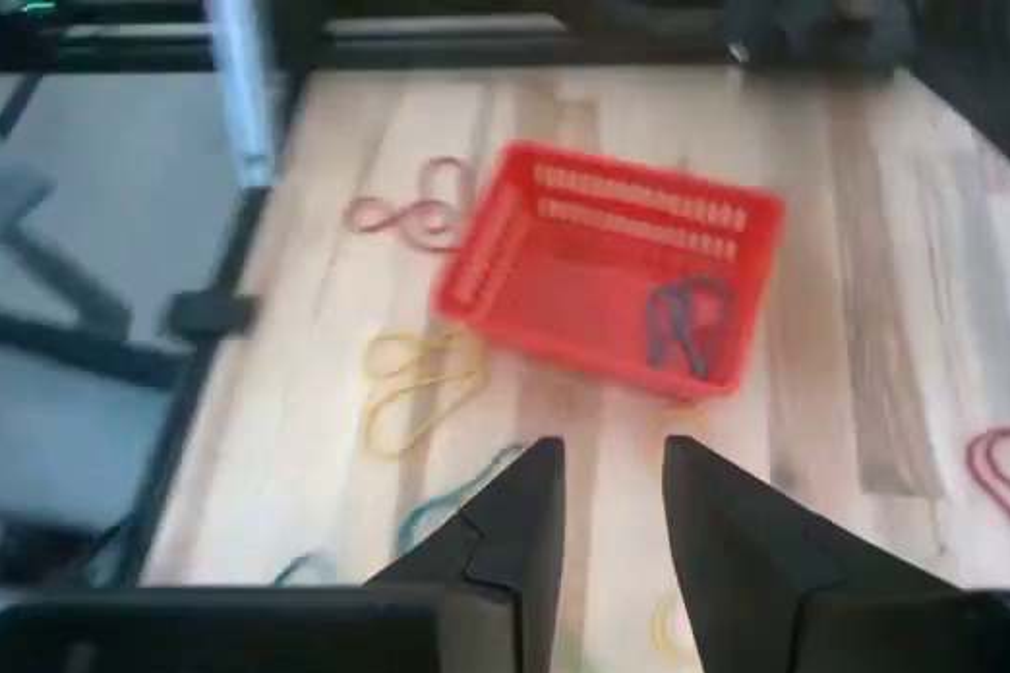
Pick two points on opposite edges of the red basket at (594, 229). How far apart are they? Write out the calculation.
Actual span ≈ 16.2 cm
Opposite edges: (466, 226), (756, 303)
Span in pixels = √((756 − 466)² + (303 − 226)²) = 300 px
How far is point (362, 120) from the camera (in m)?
0.450
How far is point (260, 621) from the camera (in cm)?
3.6
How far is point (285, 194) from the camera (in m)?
0.429
